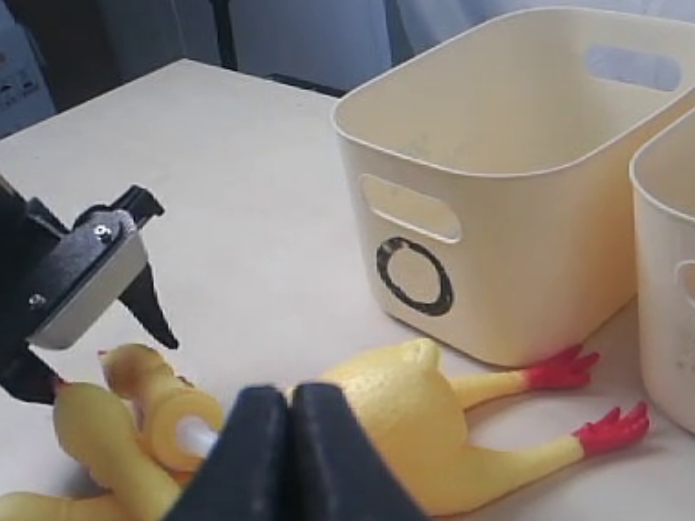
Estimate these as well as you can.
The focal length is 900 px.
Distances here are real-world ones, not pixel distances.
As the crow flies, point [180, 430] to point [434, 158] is 31.8 cm.
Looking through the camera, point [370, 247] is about 59.3 cm away.
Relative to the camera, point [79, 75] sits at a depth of 207.8 cm.
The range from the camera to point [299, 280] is 67.9 cm.
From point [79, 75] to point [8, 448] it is 166.7 cm.
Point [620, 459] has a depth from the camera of 49.9 cm.
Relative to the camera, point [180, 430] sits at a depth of 43.2 cm.
